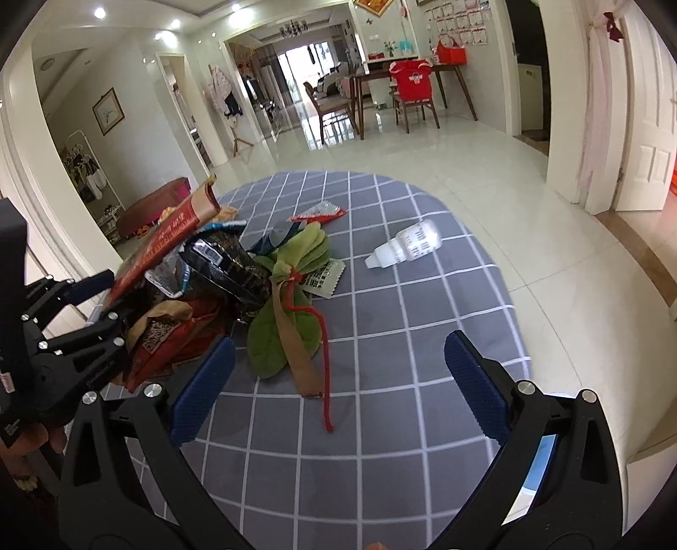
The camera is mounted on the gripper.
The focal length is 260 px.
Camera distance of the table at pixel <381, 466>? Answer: 0.10 meters.
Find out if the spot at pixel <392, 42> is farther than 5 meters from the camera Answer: No.
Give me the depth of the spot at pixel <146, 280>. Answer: 0.15 meters.
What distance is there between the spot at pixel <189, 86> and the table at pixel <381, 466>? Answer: 4.39 meters.
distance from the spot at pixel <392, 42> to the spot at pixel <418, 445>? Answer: 4.62 meters.
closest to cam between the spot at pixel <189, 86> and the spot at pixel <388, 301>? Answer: The spot at pixel <388, 301>.
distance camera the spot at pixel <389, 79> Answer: 3.18 meters.
